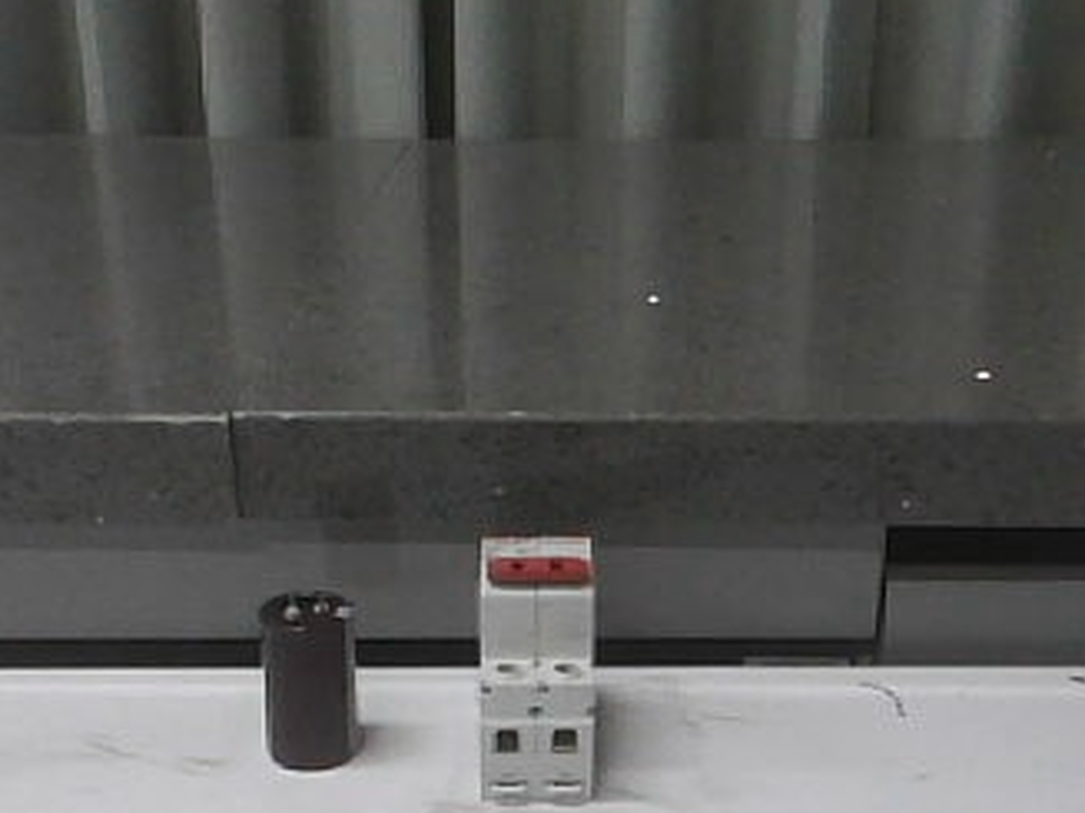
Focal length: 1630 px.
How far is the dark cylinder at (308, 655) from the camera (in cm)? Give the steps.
Actual size ≈ 5.6 cm
Edge pixels: (306, 594), (312, 767)
Apparent size = √((312 - 306)² + (767 - 594)²) = 173 px
Depth = focal length × actual size / apparent size = 1630 × 5.6 / 173 = 52.8 cm
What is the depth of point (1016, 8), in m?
1.000
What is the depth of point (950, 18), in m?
1.023
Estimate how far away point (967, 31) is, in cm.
101.8
